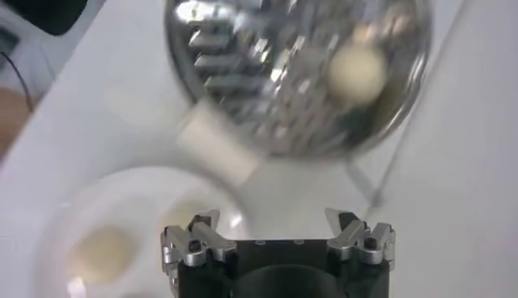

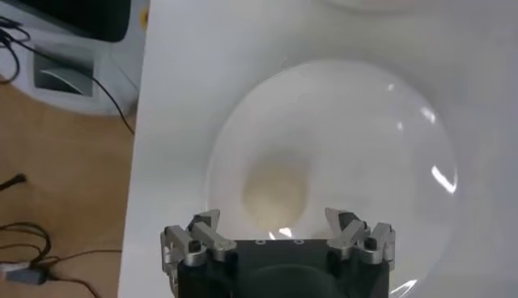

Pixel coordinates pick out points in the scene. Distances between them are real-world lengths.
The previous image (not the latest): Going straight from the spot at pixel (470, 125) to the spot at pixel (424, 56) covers 17 inches.
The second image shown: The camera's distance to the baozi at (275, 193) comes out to 13 inches.
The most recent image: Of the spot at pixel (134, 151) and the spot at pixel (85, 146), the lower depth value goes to the spot at pixel (134, 151).
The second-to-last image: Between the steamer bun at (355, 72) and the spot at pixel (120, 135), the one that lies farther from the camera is the spot at pixel (120, 135).
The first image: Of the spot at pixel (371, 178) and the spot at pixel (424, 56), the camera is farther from the spot at pixel (371, 178).
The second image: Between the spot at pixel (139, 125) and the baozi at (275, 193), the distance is 7 inches.
